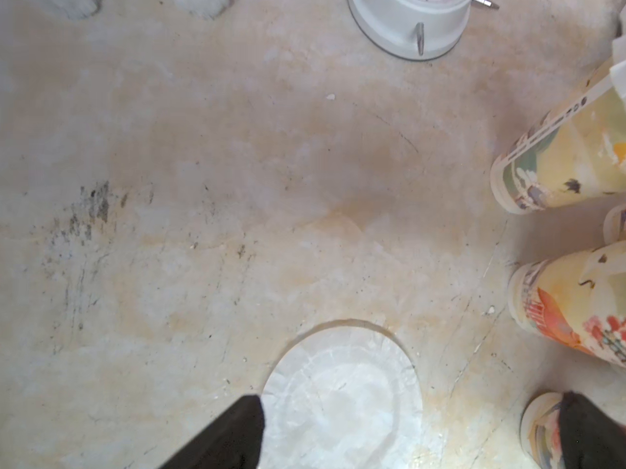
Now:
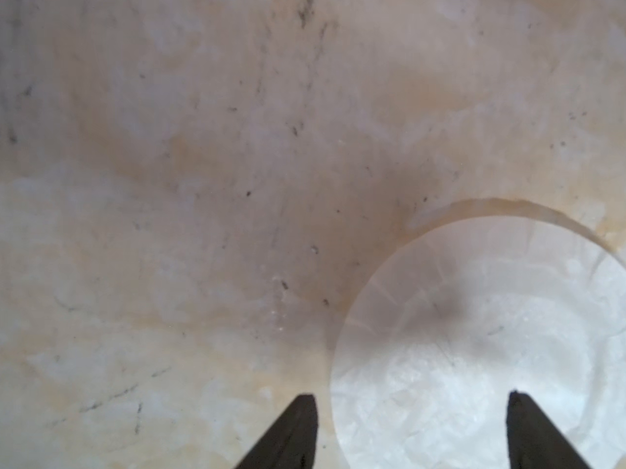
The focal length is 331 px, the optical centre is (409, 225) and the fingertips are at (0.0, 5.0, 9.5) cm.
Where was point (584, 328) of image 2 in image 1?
[385, 375]
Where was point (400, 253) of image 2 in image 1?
[288, 353]
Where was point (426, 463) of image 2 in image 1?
out of view
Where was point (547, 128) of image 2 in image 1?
[353, 285]
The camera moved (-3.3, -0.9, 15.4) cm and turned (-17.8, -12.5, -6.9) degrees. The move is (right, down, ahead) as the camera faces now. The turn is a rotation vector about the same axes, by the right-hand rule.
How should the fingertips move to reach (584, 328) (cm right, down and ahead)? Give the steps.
Match in image 1: (385, 375)
Lens distortion: small
Without the rotation = (385, 375) rotated by (17.8, 12.5, 6.9) degrees = (446, 264)
Shift in x = 446 − 584 = -138 px
Pixels from centre = 446 − 409 = 37 px
Depth = (focal length × move right − pixels from centre × move ahead) / shift = (331 × (-3.3) − 37 × 15.4) / (-138) = (-1092.3 − 569.8) / (-138) = -1662.1 / (-138) = 12.0 cm
Right of the camera ≈ 6.3 cm
Down from the camera ≈ 3.5 cm
Offset = (right, down, depth) − fingertips = (6.3, 3.5, 12.0) − (0.0, 5.0, 9.5) = (6.3, -1.5, 2.5) cm
Is that point where the fingertips would close? no
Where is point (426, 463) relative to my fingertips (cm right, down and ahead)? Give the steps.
Match in image 1: out of view, so can't triangulate
Depth by eye ≈ 13.1 cm
Right of the camera ≈ 0.6 cm
Down from the camera ≈ 8.9 cm
Offset = (right, down, depth) − fingertips = (0.6, 8.9, 13.1) − (0.0, 5.0, 9.5) = (0.6, 3.9, 3.6) cm
Is that point where the fingertips would close? no
